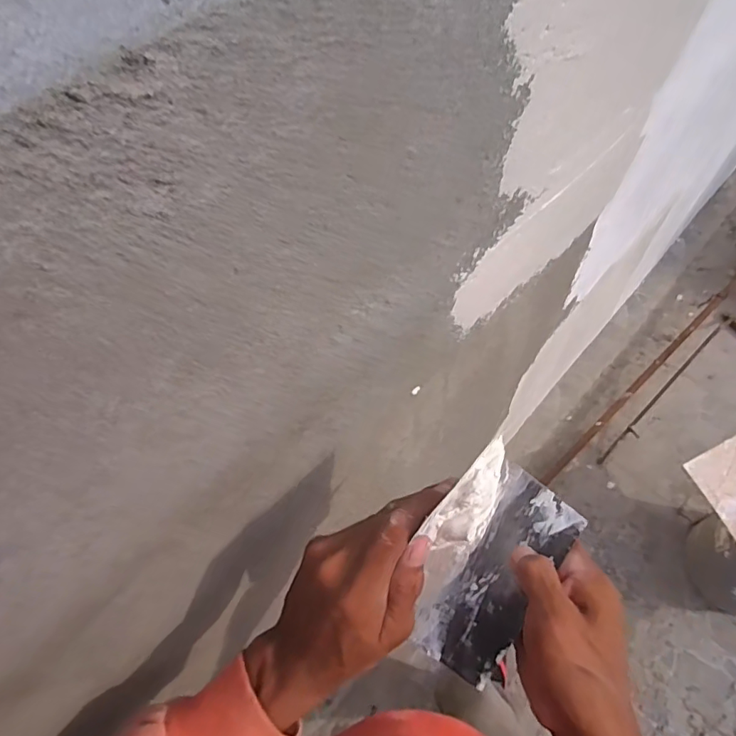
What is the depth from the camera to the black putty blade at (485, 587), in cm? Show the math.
Edge pixels: (531, 476), (431, 659)
Real span parallel to the image plane ≈ 13.7 cm
Apparent span = sqrt((531 - 431)^2 + (659 - 476)^2) = 209 px
Focal length ≈ 520 px
Distance = focal length * real span / apparent span = 520 * 13.7 / 209 = 34.1 cm
